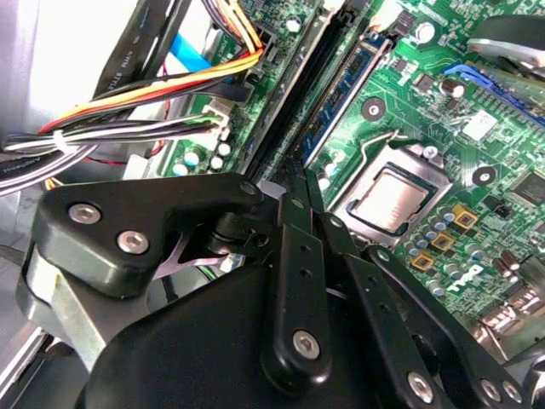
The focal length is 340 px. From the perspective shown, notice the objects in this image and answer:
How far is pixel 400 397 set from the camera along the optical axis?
2.46 inches

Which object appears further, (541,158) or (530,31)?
(541,158)

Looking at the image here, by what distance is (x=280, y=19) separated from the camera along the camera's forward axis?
14.7cm

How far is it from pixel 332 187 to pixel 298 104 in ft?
0.17

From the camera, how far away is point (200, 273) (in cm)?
24.3

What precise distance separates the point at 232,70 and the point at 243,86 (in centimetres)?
1.5

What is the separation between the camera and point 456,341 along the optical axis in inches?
3.65

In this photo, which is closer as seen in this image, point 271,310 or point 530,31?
point 271,310

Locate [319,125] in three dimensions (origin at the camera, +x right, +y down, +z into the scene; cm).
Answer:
(2.4, -3.7, 16.6)

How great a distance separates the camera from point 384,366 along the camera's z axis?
7.0 centimetres

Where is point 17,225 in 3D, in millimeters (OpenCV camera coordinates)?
(-123, 11, 161)

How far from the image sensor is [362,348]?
7.9 centimetres

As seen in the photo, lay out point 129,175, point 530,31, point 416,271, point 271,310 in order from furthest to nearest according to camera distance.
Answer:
point 416,271
point 129,175
point 530,31
point 271,310

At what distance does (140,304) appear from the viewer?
0.07m

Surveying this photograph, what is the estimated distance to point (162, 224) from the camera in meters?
0.08

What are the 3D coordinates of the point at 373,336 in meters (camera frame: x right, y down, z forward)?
(0.023, 0.031, 0.077)

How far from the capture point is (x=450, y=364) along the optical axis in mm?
90

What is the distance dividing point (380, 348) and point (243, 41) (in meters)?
0.11

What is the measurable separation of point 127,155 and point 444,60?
6.97 inches

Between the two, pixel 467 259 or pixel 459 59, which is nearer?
pixel 459 59

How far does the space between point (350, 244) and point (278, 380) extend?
0.220 ft

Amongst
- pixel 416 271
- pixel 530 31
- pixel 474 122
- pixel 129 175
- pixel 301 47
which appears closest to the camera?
pixel 530 31

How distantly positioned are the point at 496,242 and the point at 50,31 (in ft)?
0.91
